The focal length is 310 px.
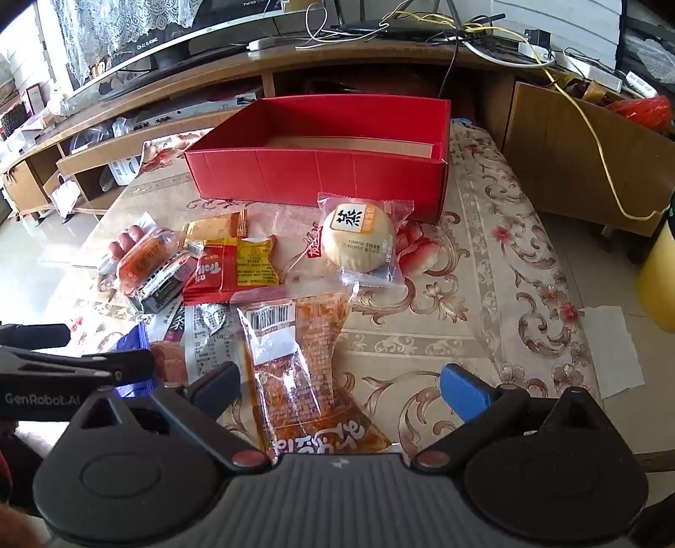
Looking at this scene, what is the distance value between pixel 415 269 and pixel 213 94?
0.53 m

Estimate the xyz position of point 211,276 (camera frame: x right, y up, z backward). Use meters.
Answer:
(-0.095, 0.013, -0.219)

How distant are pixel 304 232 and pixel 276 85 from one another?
0.34 metres

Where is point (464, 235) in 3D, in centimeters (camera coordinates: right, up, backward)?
(11.7, 5.4, -27.5)

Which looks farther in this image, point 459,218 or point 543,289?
point 459,218

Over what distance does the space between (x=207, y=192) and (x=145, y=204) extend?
4.45 inches

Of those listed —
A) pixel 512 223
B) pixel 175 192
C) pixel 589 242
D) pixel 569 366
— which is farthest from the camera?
pixel 589 242

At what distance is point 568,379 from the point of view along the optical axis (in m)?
0.18

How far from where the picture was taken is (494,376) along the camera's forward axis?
0.20 m

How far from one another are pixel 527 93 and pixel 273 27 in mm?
710

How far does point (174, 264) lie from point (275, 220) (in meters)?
0.12

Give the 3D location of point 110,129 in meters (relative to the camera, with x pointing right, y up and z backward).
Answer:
(-0.539, 0.387, -0.517)

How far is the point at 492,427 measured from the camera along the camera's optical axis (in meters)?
0.07

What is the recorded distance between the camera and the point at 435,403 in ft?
0.62

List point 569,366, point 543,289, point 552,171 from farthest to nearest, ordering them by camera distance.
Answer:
point 552,171, point 543,289, point 569,366

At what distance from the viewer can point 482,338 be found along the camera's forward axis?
21.3 centimetres

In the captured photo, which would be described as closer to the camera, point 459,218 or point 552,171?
point 459,218

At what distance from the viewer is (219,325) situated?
0.21 m

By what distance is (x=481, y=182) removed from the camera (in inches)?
12.75

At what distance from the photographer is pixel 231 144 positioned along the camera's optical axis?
37.3 cm

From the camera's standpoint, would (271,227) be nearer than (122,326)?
No

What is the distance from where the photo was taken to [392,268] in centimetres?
22.1

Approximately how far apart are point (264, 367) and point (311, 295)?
0.189 ft
